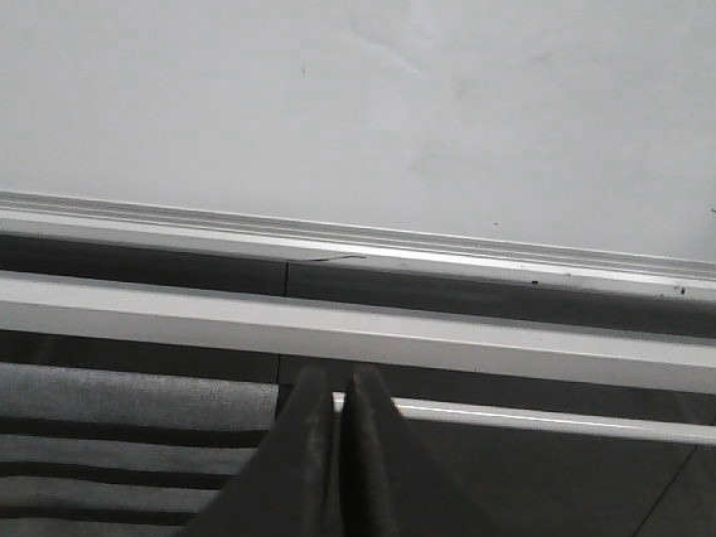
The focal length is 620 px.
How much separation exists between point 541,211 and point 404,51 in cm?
8.8

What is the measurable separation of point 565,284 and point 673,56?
100 mm

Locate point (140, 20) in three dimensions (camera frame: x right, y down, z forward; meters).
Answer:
(-0.073, -0.083, 0.204)

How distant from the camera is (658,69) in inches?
8.47

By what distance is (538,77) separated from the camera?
0.710 feet

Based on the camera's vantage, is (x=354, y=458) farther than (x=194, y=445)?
No

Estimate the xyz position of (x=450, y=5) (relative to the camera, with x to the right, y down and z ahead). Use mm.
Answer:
(30, -86, 201)

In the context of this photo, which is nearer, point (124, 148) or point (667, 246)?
point (124, 148)

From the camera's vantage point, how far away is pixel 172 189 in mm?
245

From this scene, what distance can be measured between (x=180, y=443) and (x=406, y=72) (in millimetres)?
233

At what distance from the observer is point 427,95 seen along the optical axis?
220 millimetres

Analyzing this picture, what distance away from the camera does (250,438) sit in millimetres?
337

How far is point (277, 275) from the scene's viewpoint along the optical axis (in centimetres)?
27.7

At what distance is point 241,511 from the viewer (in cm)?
7.0

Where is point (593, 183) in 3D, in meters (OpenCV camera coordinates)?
(0.091, -0.033, 0.243)

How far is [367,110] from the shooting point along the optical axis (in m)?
0.224

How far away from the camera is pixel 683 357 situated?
0.302 metres

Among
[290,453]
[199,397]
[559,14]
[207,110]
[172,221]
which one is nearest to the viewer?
[290,453]

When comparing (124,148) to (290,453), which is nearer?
(290,453)

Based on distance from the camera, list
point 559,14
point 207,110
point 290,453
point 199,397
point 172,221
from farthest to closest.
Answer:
point 199,397
point 172,221
point 207,110
point 559,14
point 290,453

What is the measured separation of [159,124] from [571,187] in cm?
15.9

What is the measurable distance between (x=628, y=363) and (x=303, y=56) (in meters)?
0.207

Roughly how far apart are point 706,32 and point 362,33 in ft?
0.374
